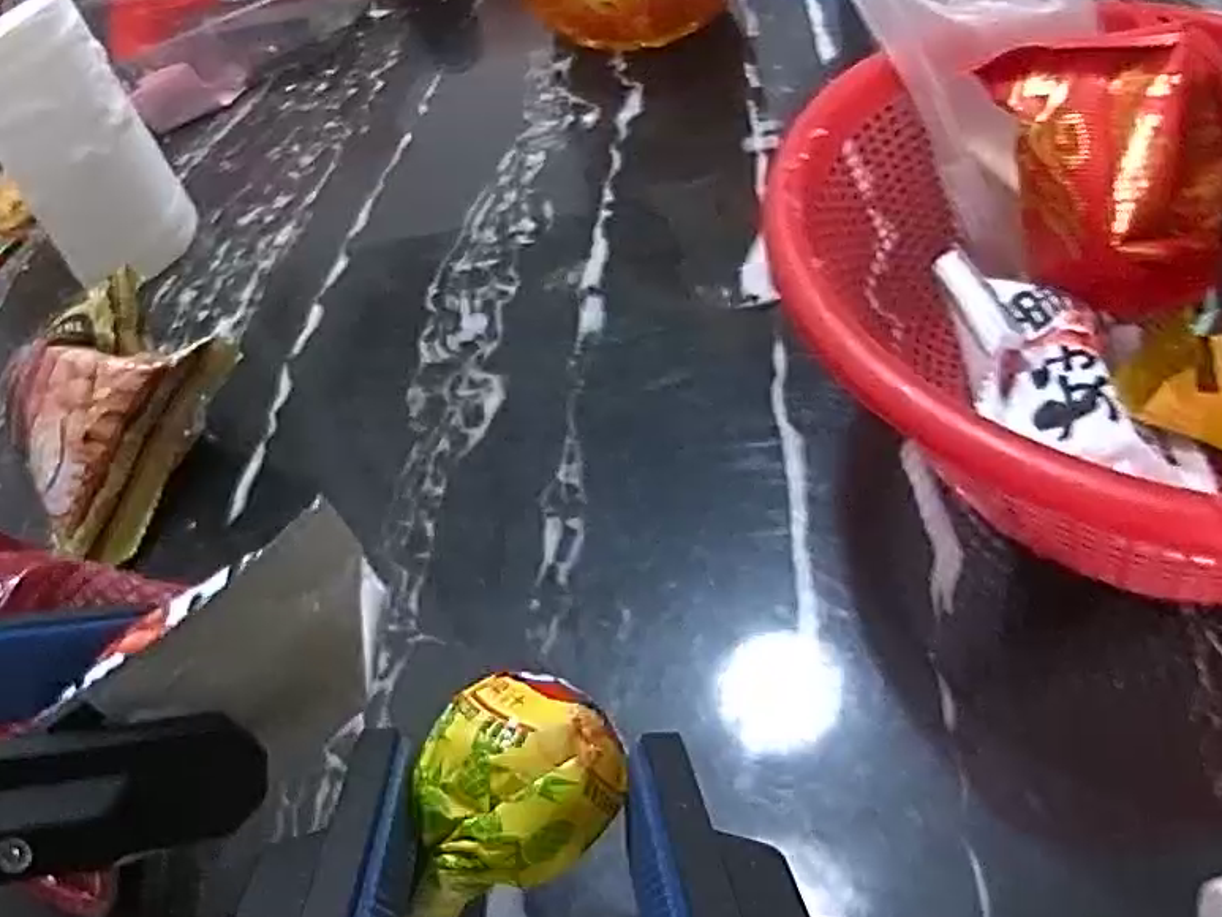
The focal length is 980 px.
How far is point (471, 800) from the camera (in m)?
0.108
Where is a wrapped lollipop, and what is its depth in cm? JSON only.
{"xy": [519, 772], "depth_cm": 10.7}
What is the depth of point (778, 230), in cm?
17.1
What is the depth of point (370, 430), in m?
0.268
